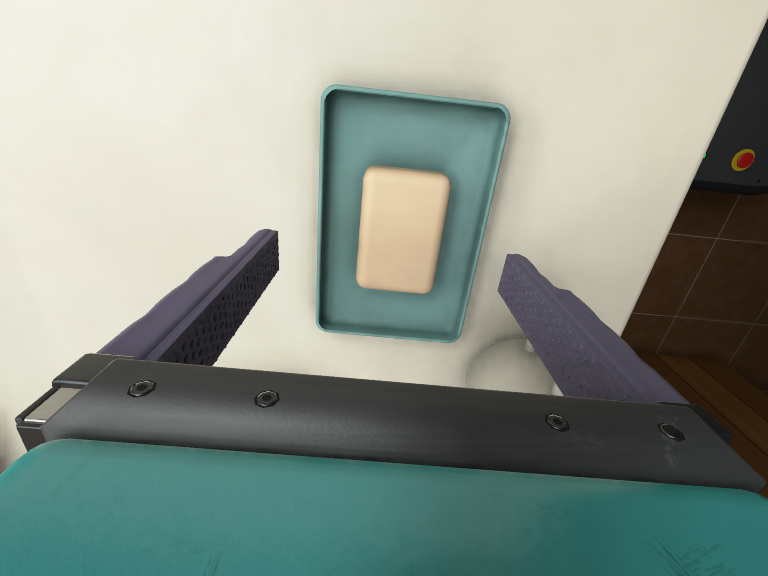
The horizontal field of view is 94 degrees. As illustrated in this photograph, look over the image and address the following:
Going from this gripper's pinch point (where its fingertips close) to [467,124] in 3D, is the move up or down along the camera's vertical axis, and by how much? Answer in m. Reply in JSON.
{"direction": "up", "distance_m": 0.095}

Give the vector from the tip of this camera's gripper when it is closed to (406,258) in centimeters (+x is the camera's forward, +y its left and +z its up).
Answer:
(5.2, -1.2, 0.6)

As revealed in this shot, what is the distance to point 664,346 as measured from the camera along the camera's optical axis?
137.0 centimetres

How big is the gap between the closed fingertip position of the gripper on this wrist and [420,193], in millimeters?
60

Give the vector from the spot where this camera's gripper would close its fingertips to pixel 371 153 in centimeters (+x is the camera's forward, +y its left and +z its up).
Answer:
(4.3, 1.3, 7.8)

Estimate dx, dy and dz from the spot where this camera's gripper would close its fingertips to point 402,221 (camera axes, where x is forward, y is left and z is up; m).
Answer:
(0.040, -0.008, 0.030)

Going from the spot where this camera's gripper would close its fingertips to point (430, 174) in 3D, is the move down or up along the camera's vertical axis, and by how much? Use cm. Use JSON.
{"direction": "up", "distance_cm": 6.0}

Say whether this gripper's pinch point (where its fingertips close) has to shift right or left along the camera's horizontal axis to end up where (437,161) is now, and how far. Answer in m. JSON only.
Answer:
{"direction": "right", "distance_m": 0.033}

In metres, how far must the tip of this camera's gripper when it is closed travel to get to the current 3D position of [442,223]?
0.064

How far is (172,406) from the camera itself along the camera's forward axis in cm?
6.7

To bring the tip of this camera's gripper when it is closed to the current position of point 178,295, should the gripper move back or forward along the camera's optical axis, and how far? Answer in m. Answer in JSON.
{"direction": "back", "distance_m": 0.084}

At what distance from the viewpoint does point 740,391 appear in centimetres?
121.4

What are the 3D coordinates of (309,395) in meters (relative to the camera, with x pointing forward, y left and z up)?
(0.073, 0.015, -0.022)

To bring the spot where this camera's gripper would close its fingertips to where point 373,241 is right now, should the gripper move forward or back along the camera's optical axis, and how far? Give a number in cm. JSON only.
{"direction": "forward", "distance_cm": 4.6}

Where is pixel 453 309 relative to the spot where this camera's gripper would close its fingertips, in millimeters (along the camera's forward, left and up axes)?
(96, -54, -33)

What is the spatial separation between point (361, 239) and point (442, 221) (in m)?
0.058

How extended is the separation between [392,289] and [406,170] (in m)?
0.086

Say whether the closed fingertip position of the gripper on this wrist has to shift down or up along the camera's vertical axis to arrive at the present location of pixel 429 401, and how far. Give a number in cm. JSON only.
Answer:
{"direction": "down", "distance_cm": 3.9}

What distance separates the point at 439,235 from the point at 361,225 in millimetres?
55

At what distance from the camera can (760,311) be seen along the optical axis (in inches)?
51.20
